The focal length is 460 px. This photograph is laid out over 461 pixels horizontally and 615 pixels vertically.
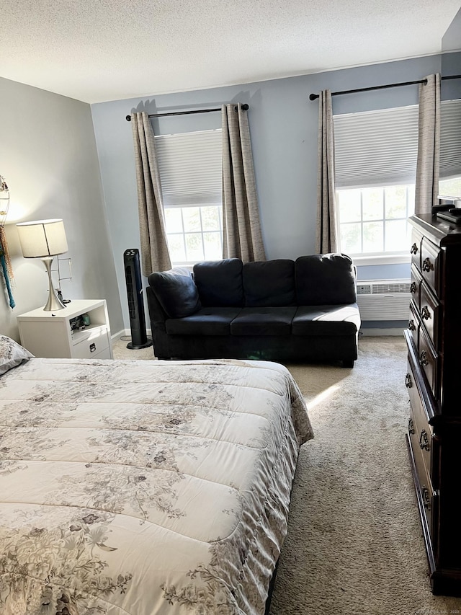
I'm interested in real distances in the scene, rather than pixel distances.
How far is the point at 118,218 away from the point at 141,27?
2563 mm

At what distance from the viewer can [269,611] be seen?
5.56 ft

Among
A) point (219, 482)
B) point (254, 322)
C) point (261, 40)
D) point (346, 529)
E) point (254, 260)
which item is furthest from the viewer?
point (254, 260)

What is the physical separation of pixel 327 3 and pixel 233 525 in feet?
9.51

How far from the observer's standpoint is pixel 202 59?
373 centimetres

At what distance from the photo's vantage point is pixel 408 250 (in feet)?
15.3

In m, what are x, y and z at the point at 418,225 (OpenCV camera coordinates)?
(0.81, -0.35, 1.99)

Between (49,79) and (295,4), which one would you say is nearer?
(295,4)

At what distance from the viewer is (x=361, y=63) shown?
13.9ft

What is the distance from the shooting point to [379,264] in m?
4.69

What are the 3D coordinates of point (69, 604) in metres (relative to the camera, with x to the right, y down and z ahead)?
(-0.43, 0.79, 1.22)

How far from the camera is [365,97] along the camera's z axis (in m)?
4.36

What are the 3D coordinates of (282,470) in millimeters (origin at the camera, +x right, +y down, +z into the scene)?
(226, 705, 1998)

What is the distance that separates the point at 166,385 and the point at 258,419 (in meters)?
0.60

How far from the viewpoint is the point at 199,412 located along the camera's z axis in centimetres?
206

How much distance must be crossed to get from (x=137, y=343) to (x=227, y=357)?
1239 mm

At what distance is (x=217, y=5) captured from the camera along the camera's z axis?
2658 millimetres

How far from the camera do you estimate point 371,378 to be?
3750mm

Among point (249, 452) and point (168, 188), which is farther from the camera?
point (168, 188)

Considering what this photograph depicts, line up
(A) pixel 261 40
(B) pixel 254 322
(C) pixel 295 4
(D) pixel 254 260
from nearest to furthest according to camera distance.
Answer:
1. (C) pixel 295 4
2. (A) pixel 261 40
3. (B) pixel 254 322
4. (D) pixel 254 260

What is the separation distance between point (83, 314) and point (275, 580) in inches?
117

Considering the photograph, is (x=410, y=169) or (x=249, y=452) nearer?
(x=249, y=452)

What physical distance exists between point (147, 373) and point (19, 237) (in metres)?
1.91
